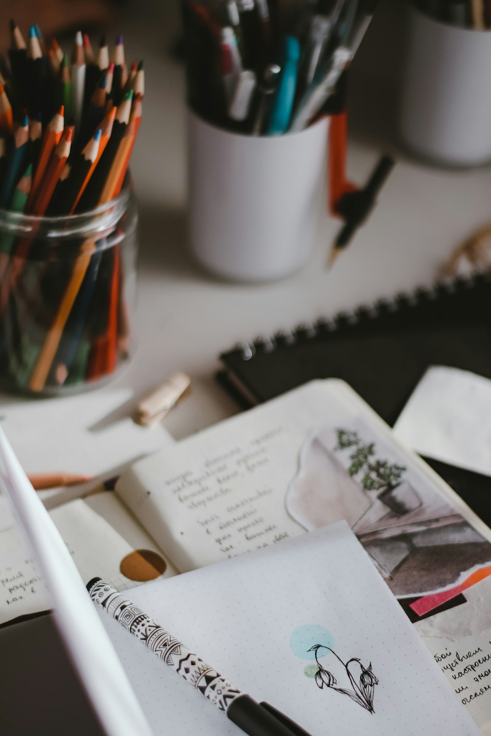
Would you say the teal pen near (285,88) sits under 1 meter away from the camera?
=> yes
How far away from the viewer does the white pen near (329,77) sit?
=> 0.668 meters
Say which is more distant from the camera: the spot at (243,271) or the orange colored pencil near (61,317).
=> the spot at (243,271)
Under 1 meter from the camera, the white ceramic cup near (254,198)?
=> yes
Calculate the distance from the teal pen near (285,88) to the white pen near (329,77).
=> 0.029 meters
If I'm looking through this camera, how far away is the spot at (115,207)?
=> 0.626 meters
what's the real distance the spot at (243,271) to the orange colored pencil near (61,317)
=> 0.155 meters
